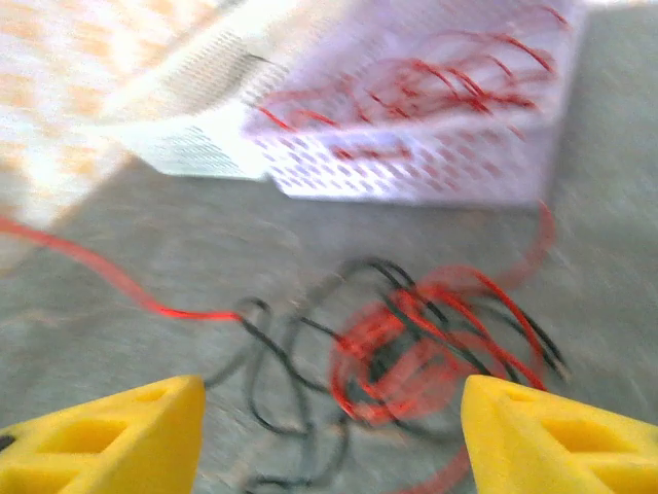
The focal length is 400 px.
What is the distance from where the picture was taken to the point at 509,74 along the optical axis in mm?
406

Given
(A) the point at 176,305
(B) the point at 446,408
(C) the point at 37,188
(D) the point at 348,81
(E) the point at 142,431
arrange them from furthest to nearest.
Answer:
1. (C) the point at 37,188
2. (D) the point at 348,81
3. (A) the point at 176,305
4. (B) the point at 446,408
5. (E) the point at 142,431

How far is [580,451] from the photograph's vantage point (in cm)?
7.1

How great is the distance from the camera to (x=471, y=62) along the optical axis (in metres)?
0.45

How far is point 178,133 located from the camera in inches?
15.28

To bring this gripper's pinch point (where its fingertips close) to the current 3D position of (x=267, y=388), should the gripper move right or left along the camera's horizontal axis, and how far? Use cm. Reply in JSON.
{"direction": "left", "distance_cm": 4.4}

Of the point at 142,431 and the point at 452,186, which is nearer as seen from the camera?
the point at 142,431

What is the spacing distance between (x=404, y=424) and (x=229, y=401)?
0.12 metres

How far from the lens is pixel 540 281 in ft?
0.81

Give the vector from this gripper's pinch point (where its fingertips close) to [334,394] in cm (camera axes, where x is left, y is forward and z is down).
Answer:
(-0.1, 14.7, 5.5)

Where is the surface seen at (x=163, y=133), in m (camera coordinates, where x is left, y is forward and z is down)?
(0.168, 0.397, -0.109)

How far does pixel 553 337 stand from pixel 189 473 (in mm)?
206

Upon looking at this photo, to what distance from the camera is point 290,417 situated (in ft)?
0.81

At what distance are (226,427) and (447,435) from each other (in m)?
0.14

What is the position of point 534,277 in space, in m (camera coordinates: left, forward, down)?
(-0.126, 0.251, 0.021)

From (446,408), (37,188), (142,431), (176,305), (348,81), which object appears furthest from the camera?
(37,188)

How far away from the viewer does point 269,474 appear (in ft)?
0.74

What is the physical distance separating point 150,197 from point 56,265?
0.460ft

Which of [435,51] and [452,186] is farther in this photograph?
[435,51]

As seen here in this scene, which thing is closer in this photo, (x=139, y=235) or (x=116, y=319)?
(x=116, y=319)

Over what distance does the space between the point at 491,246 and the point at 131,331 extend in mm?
310

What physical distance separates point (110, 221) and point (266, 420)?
392 mm

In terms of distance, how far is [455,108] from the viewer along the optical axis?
0.40 metres

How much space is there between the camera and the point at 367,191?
34.5 centimetres

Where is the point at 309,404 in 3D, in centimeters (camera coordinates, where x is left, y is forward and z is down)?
(1.4, 24.7, 10.0)

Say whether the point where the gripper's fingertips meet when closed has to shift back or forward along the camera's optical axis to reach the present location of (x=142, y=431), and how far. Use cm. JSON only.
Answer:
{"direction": "back", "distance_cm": 2.8}

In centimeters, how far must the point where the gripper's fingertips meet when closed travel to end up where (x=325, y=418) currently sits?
16.0
